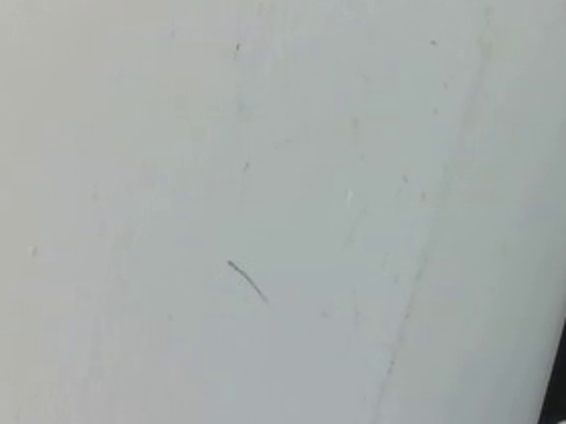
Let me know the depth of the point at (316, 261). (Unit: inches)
around 20.6in
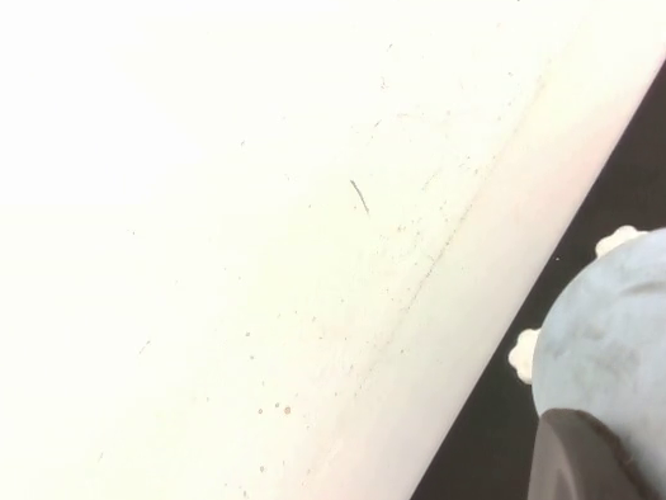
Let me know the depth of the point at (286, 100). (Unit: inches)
around 17.7in
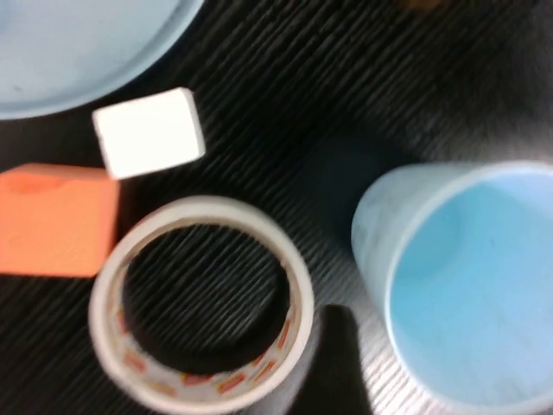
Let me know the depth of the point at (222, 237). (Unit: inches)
around 9.4in
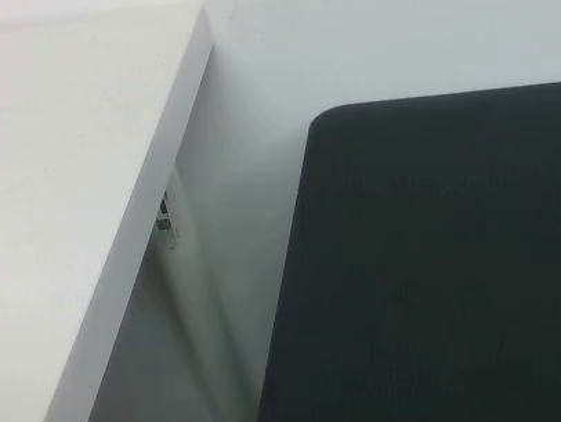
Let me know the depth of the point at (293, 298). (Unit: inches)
around 19.1in
